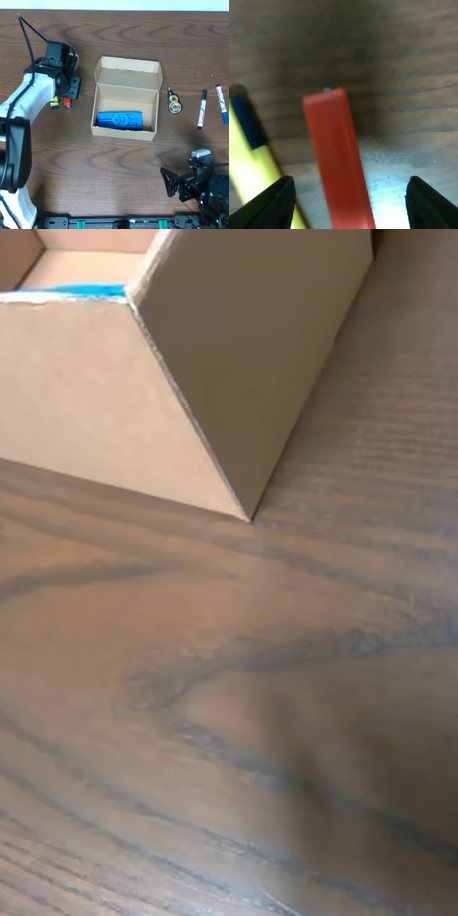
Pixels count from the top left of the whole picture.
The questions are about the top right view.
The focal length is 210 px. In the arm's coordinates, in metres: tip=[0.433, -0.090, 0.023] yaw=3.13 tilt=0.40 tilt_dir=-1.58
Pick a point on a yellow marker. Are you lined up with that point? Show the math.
Yellow marker: at (245, 153)
Spot straight below the gripper: (347, 165)
Error right in the picture ≈ -0.055 m
Error up in the picture ≈ 0.011 m
Picture right, in the arm's axes = (cos(yaw), sin(yaw)) = (cos(3.13), sin(3.13)) = (-1.000, 0.012)
Picture up, in the arm's axes = (-sin(yaw), cos(yaw)) = (-0.012, -1.000)
Move = error right × picture right + error up × picture up = -0.055 × (-1.000, 0.012) + 0.011 × (-0.012, -1.000) = (0.055, -0.012) m
Target = tip + move = (0.433, -0.090) + (0.055, -0.012) = (0.488, -0.102) m
Distance to move = √(0.055² + (-0.012)²) = 0.056 m
Lined up (within 0.02 m)? 0.056 ≥ 0.02, so no
